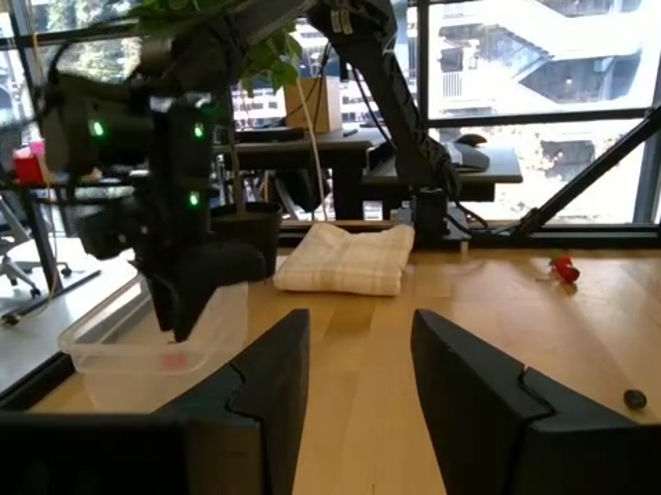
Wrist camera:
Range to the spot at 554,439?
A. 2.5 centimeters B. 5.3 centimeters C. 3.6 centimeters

B

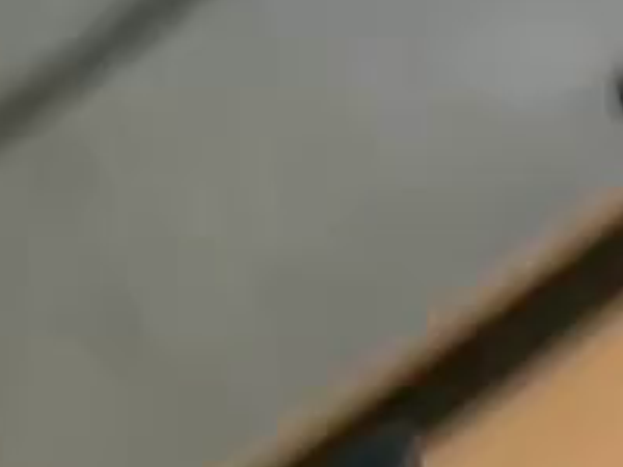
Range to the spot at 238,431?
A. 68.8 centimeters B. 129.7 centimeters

B

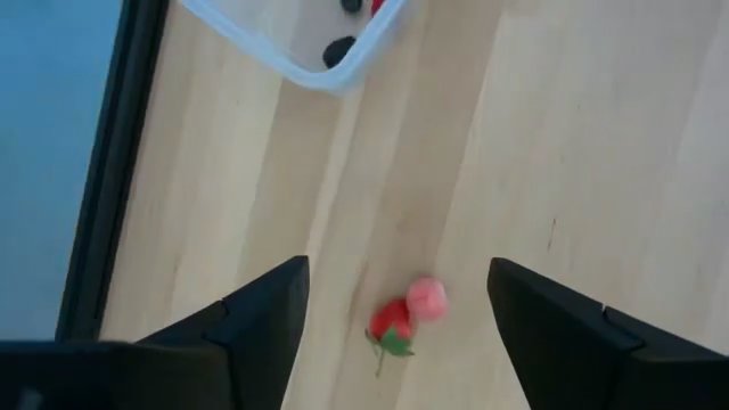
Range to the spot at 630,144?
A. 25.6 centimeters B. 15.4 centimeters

A

